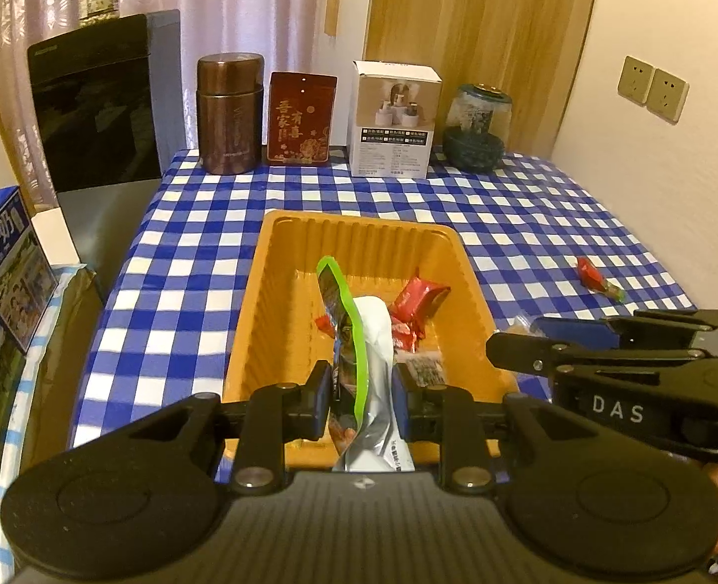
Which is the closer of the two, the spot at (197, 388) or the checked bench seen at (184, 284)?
spot at (197, 388)
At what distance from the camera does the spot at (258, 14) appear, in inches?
42.6
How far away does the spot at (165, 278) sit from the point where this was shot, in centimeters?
38.6
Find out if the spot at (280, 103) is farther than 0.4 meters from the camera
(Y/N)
Y
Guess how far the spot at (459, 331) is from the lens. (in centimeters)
34.5
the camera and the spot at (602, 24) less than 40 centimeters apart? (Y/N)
N
